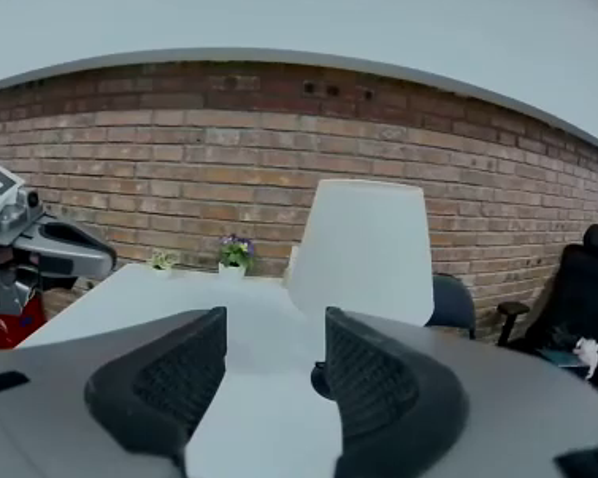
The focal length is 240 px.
In the actual world, the spot at (141,69) is how far from the lamp located at (362,253)? A rough figure will do. Answer: 34 inches
Measure how far the spot at (486,56) and the spot at (257,296) are from each other. A rough figure will do. Answer: 41 inches
Between the spot at (467,312) and the spot at (272,280), how far is it? A rough figure will do. Answer: 28 inches
distance camera the spot at (368,38)
A rough figure will do. Answer: 19 inches
5 inches — is the lamp located at (362,253) closer than that to the camera? Answer: No
Distance of the spot at (467,312) from the lens? A rough figure will do. Answer: 31 inches
How far does the camera sit from the spot at (321,148)? A rough figure will do. Answer: 28 inches
Depth estimate for the spot at (141,69), please. A rough figure will do. Answer: 22 inches
